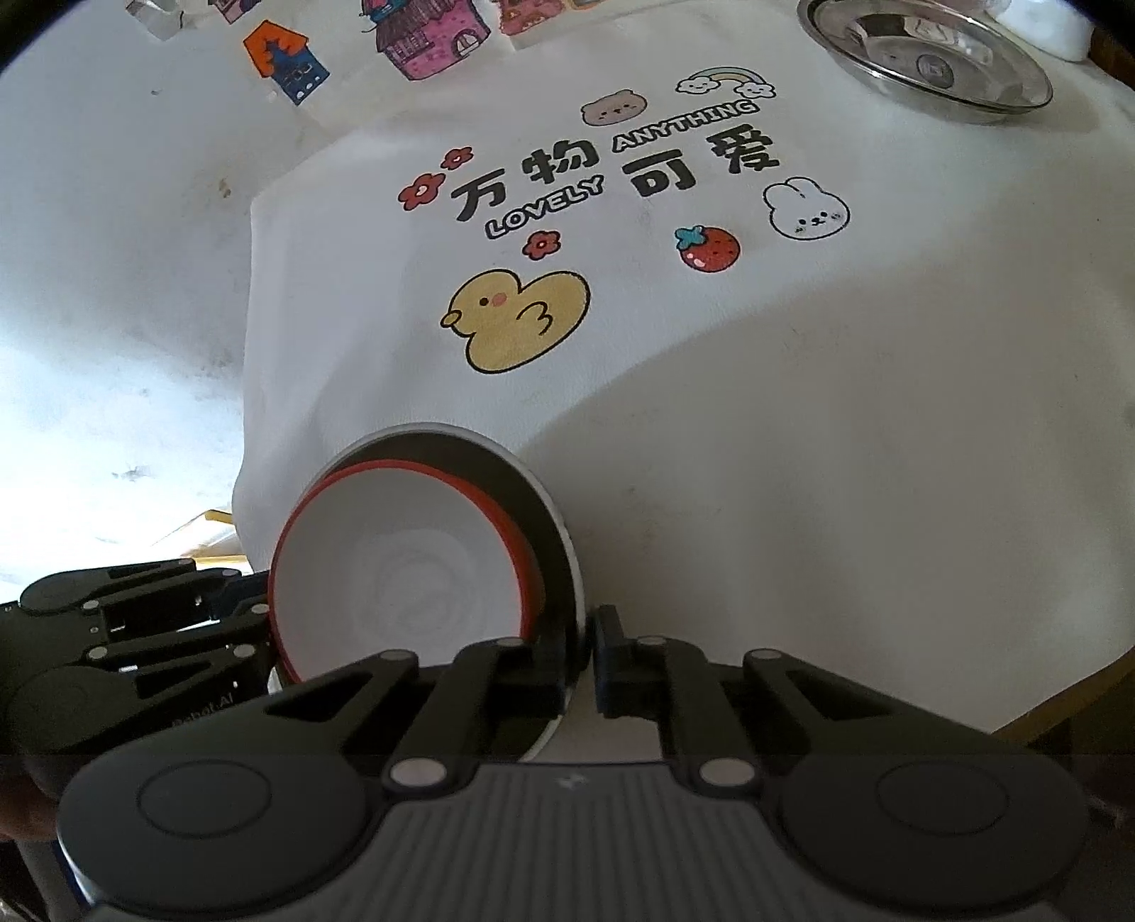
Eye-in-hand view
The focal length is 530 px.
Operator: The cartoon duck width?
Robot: 0.060 meters
